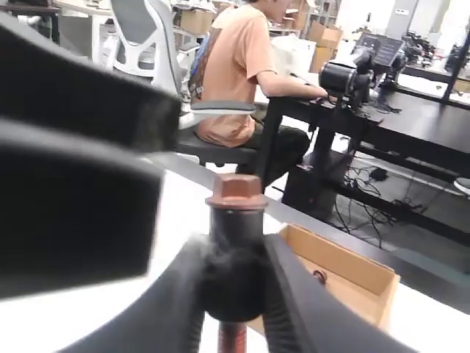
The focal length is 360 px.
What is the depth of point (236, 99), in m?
1.542
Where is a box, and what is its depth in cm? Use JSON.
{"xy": [364, 284], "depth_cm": 46.2}
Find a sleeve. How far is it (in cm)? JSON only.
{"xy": [257, 51], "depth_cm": 144.7}
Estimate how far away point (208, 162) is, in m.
1.640
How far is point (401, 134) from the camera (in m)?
1.184
